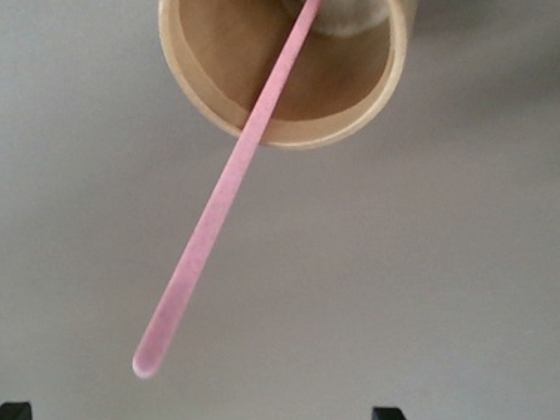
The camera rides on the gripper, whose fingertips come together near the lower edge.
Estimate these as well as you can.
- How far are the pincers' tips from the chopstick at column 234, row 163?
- Approx. 8.3 cm
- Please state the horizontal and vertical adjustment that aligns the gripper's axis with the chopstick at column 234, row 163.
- 0.8 cm right, 7.1 cm up
